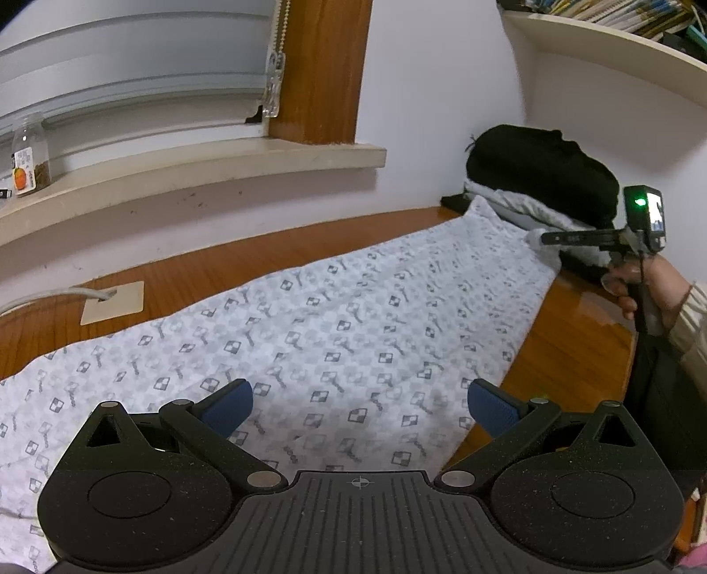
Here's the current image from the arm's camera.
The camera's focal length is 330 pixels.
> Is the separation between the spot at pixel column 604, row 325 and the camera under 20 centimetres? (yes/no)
No
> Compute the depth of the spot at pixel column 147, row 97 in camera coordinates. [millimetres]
263 millimetres
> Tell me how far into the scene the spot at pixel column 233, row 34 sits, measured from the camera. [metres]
0.287 metres
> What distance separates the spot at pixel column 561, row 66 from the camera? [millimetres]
566 millimetres
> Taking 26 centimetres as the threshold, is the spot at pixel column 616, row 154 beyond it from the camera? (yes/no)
Yes
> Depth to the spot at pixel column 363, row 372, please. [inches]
8.2 inches
